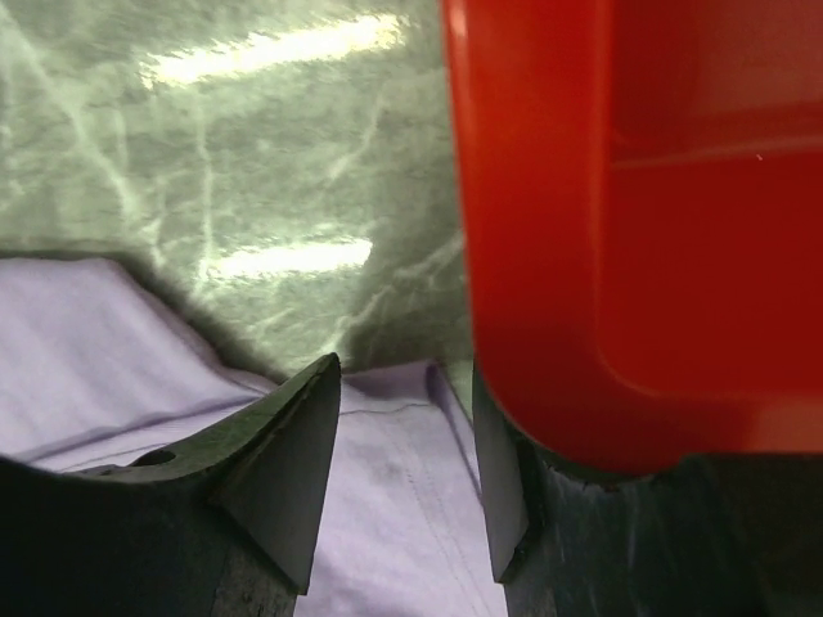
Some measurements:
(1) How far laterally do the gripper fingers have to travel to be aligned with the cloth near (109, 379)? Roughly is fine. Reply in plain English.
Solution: Best guess: 10 cm to the left.
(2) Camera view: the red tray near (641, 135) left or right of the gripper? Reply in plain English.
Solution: The red tray? right.
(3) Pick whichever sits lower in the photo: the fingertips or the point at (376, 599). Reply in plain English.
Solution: The point at (376, 599) is lower in the photo.
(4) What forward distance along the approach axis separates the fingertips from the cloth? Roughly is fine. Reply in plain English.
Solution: Around 1 cm forward.
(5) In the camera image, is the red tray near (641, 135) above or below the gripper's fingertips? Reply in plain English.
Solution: In the camera image, the red tray near (641, 135) is above the gripper's fingertips.
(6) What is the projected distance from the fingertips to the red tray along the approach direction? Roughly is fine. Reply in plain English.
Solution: Roughly 2 cm.
